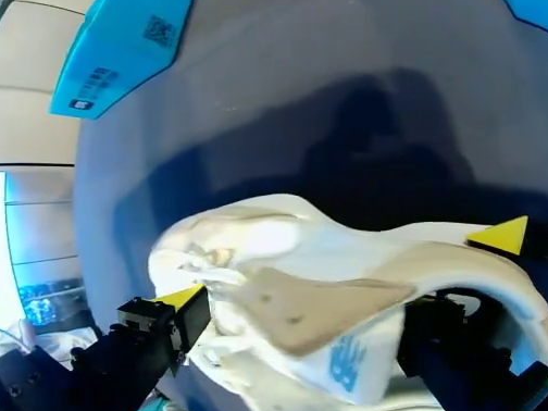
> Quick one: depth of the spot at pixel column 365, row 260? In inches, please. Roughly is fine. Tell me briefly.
Looks like 3in.
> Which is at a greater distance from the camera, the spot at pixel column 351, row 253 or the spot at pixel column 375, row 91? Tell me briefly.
I'd go with the spot at pixel column 375, row 91.
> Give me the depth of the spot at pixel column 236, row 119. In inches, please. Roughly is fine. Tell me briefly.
It's about 8in away.
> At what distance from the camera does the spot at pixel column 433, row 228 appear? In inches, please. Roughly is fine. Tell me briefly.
Looks like 5in.
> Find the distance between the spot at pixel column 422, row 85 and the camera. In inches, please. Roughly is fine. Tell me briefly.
5in from the camera.
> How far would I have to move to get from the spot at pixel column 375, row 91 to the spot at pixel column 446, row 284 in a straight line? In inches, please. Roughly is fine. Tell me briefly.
About 5in apart.
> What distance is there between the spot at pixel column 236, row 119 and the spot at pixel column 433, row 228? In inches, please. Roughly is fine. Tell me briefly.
~7in
